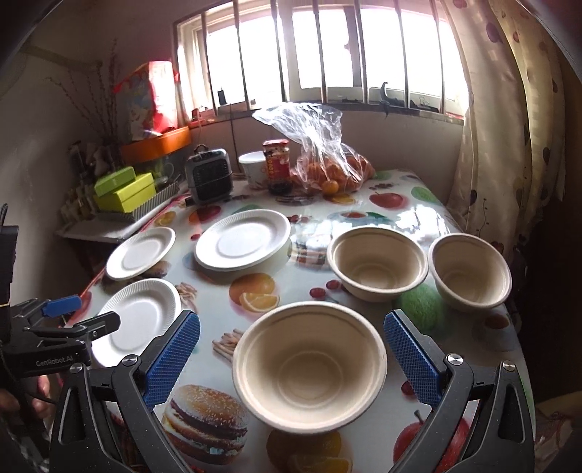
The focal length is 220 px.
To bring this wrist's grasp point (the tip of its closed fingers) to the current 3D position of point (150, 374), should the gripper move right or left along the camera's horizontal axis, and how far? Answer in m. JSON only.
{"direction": "left", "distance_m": 0.050}

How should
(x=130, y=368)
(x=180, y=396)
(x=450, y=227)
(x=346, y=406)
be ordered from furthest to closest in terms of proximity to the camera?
(x=450, y=227) > (x=180, y=396) > (x=346, y=406) > (x=130, y=368)

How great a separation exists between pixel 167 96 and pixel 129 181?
14.99 inches

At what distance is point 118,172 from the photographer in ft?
1.793

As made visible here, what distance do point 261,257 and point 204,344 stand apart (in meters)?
0.153

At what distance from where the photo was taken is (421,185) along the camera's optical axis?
0.524m

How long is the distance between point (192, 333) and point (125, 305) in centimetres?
30.0

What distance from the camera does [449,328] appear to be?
0.209 m

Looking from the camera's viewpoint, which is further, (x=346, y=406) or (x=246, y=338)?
(x=246, y=338)

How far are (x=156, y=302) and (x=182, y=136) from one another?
2.250ft

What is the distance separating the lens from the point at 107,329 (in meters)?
0.139

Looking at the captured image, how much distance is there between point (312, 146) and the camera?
0.527 metres

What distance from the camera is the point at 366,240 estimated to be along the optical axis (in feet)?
1.016

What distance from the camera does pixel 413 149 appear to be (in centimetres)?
62.3

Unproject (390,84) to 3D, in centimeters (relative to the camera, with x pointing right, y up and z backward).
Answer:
(35.3, 57.6, -58.2)

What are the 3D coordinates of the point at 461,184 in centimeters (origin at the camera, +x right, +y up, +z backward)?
(58.3, 21.5, -57.8)

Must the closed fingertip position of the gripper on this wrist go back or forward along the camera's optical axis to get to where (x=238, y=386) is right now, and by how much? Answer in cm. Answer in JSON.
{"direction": "forward", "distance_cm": 2.4}

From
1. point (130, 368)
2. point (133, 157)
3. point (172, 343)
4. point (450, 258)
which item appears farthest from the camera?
point (133, 157)

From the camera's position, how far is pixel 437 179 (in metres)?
0.653

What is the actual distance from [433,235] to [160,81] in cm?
98.0

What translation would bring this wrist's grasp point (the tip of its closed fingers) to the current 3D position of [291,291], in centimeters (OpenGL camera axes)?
(0.0, -2.3, -16.7)

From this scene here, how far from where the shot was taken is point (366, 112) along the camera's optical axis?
23.70 inches

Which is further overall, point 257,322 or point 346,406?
point 257,322

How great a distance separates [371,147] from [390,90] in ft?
0.807

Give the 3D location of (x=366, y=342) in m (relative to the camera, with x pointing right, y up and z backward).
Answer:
(0.069, -0.088, -0.184)

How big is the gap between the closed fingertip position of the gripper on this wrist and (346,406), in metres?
0.106

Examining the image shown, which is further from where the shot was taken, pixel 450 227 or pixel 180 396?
pixel 450 227
